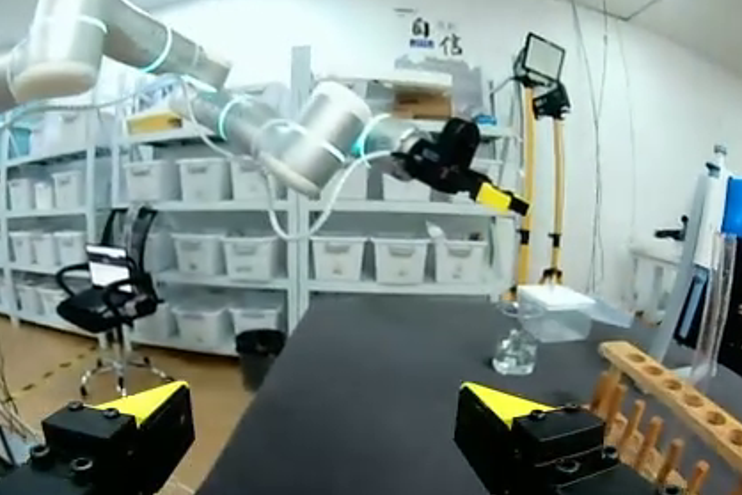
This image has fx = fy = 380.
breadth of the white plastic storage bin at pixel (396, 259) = 10.0 in
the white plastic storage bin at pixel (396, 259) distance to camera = 73.3 in
